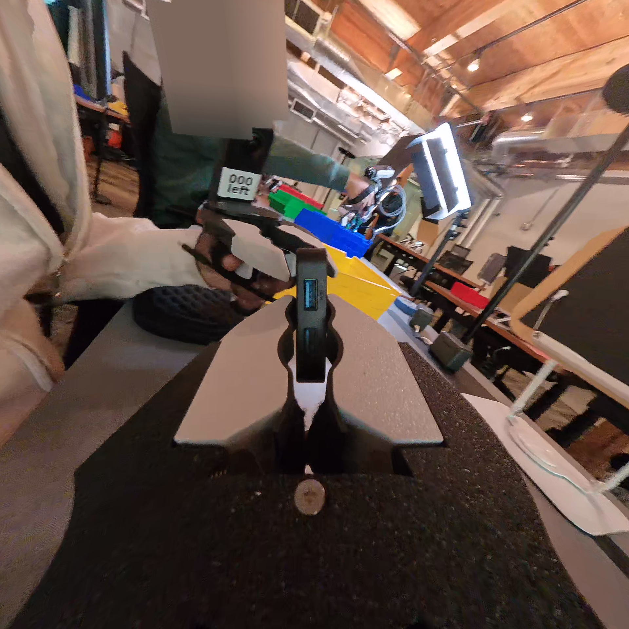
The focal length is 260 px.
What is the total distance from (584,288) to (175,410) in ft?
1.949

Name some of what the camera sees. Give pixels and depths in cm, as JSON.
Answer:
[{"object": "black switch", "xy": [310, 327], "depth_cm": 11.2}, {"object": "grey table", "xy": [119, 360], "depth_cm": 23.5}]

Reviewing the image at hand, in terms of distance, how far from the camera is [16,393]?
0.176 metres

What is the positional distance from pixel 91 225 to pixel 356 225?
40.28 inches

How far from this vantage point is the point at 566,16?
8.639 feet

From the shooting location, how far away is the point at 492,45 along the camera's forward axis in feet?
10.659

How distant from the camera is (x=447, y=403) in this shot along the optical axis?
2.91 inches

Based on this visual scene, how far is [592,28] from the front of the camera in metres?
2.621

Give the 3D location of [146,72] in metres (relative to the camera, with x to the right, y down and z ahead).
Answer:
(-2.751, -3.969, 4.323)

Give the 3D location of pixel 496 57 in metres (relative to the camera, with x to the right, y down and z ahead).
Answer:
(2.405, -3.386, 3.481)

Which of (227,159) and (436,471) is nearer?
(436,471)

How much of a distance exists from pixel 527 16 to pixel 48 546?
191.21 inches

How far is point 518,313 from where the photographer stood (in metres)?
0.484

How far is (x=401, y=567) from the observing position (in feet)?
0.137

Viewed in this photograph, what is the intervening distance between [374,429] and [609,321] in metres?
0.519

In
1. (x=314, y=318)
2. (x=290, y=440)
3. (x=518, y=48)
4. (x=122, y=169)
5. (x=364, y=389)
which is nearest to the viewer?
(x=364, y=389)

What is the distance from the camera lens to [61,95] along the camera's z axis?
0.625 feet

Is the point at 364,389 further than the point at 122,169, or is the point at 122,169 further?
the point at 122,169
